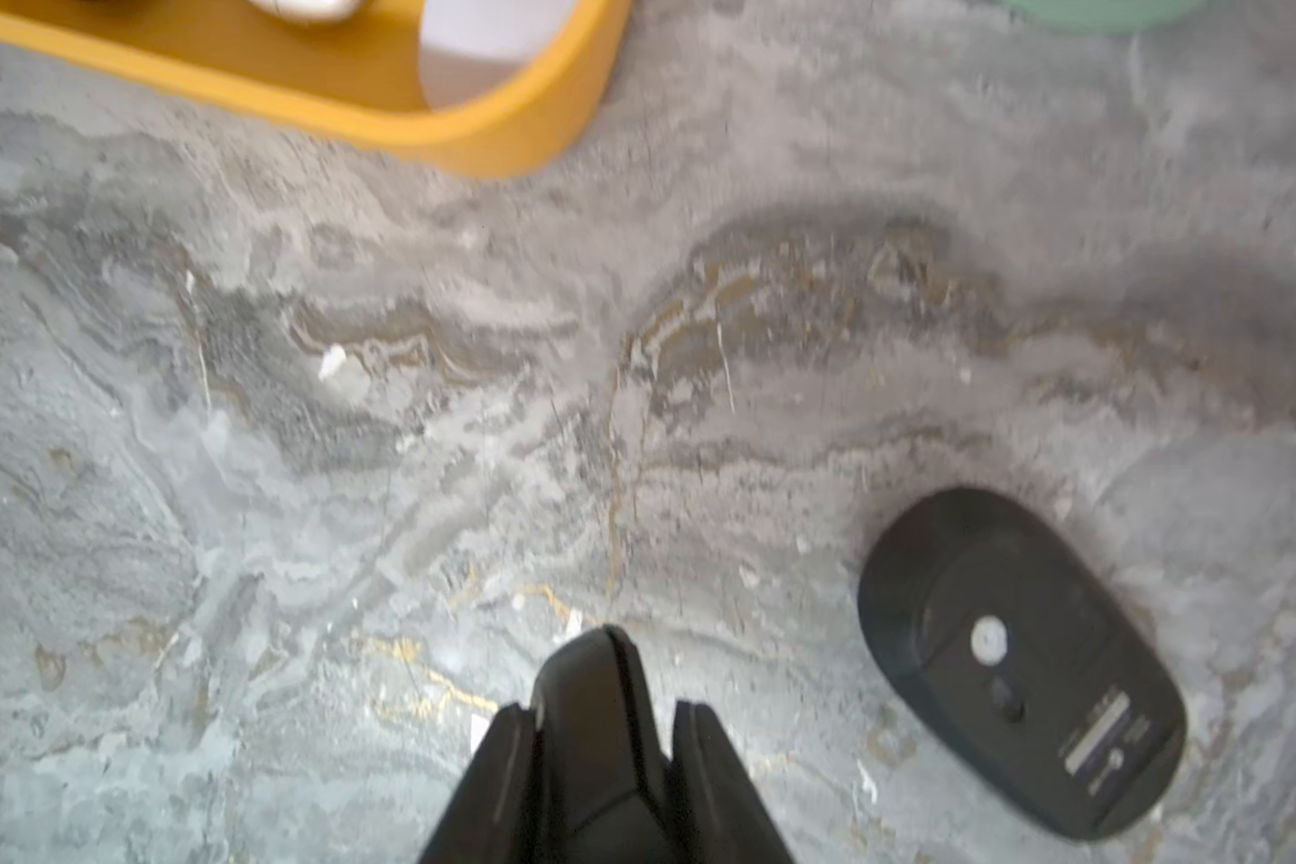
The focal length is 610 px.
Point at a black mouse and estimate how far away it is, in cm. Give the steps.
Pixel: (1002, 641)
Edge pixels: (939, 737), (1106, 592)
Span in the image = √((1106 − 939)² + (737 − 592)²) = 221 px
Physical span ≈ 5.8 cm
Distance = focal length × physical span ÷ span in the image = 610 × 5.8 ÷ 221 = 16.0 cm
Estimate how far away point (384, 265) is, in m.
0.213
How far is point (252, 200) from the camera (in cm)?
22.1
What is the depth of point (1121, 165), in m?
0.182
